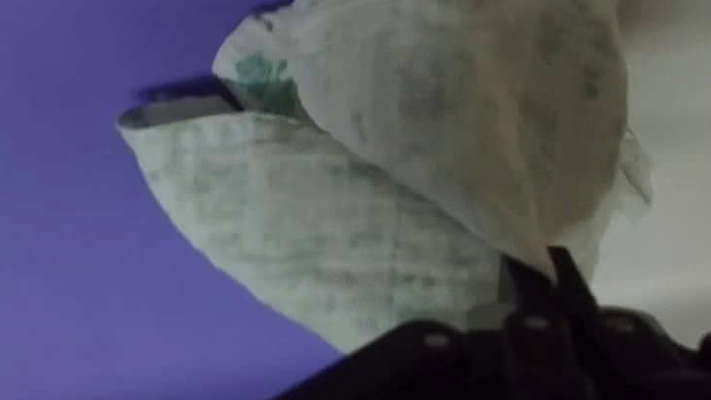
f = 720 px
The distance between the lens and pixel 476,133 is 16.2 cm.
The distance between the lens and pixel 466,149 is 16.0 cm.
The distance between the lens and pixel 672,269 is 30.8 cm.
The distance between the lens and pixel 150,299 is 28.0 cm.
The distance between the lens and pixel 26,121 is 25.2 cm.
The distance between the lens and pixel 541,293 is 14.0 cm.
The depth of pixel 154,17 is 24.6 cm.
